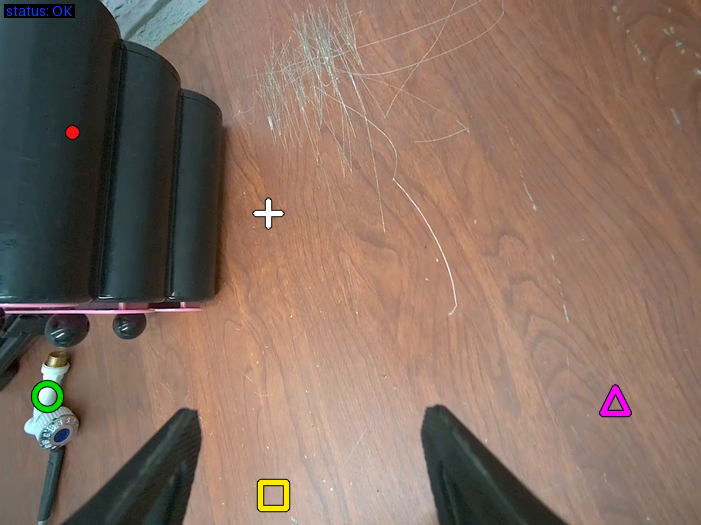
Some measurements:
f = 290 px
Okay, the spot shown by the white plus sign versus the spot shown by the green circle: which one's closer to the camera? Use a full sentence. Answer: In this photo, of the spot shown by the white plus sign and the spot shown by the green circle, the one closer to the camera is the spot shown by the white plus sign.
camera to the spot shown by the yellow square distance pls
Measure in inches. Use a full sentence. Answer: From the viewpoint of this photo, the spot shown by the yellow square is 10.2 inches away.
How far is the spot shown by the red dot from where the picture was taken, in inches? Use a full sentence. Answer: The spot shown by the red dot has a depth from the camera of 6.5 inches.
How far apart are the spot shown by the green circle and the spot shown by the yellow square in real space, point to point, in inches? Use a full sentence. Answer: The direct distance between the spot shown by the green circle and the spot shown by the yellow square works out to 12.6 inches.
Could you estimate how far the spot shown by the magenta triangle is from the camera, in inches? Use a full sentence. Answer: In camera coordinates, the spot shown by the magenta triangle has a depth of 8.0 inches.
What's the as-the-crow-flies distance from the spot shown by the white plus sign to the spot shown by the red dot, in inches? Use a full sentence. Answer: The distance from the spot shown by the white plus sign to the spot shown by the red dot is 6.1 inches.
